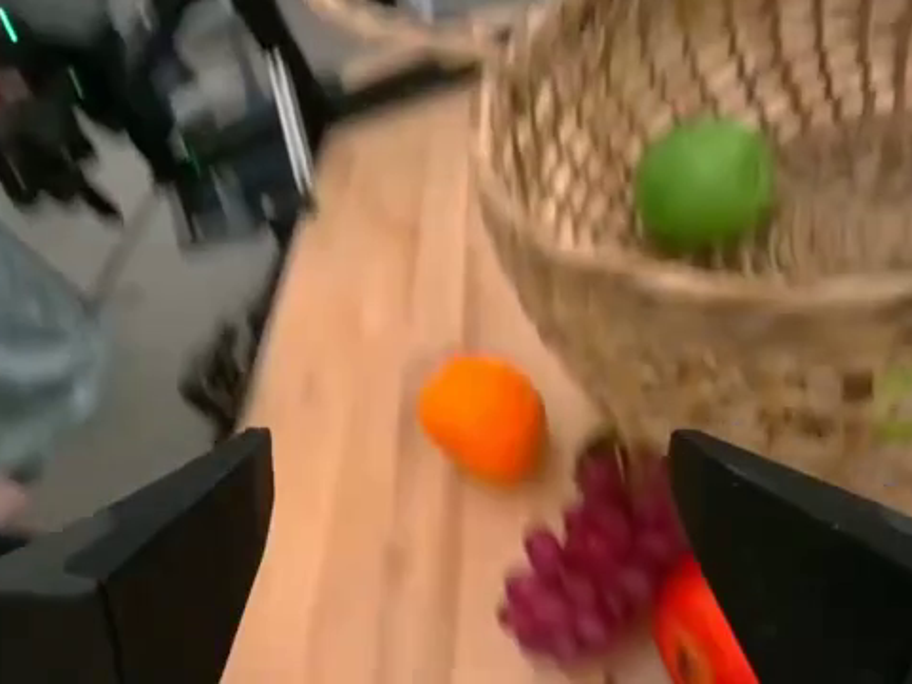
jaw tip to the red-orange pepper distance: 18.4 cm.
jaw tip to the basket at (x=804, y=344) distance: 10.5 cm.
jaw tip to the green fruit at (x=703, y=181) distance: 30.9 cm.
